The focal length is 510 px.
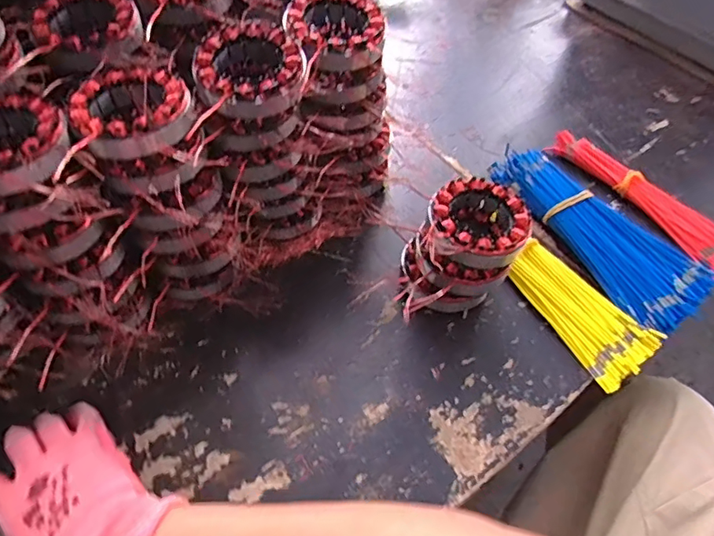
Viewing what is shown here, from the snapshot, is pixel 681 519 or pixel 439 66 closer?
pixel 681 519

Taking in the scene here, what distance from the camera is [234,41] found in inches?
16.47

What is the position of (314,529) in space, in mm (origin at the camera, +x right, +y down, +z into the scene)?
(-24, 144, 279)

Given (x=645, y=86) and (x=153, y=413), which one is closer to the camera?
(x=153, y=413)

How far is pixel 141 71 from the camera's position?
0.397 meters

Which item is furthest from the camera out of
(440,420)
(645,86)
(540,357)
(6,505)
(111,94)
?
(645,86)

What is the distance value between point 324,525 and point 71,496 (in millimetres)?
164

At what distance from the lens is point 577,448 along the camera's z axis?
1.856 feet

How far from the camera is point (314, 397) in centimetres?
43.6

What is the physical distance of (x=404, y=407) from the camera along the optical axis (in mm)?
437

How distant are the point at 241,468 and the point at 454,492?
0.166 metres

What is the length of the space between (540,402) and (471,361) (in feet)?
0.216

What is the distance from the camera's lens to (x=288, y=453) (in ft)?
1.334

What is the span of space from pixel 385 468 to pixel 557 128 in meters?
0.499

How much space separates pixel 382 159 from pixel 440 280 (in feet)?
0.509

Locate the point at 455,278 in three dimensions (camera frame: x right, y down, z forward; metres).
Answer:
(0.085, 0.009, 0.449)

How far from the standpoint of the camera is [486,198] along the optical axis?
47.0 centimetres

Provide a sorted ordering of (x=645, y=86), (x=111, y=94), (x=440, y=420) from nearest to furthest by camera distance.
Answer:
(x=111, y=94)
(x=440, y=420)
(x=645, y=86)

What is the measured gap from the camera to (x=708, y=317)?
1.161 m

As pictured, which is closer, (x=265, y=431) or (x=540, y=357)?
(x=265, y=431)

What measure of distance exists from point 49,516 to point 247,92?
0.314m

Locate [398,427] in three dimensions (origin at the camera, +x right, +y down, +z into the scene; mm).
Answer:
(34, 133, 426)

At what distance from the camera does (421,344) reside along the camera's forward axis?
47.5cm
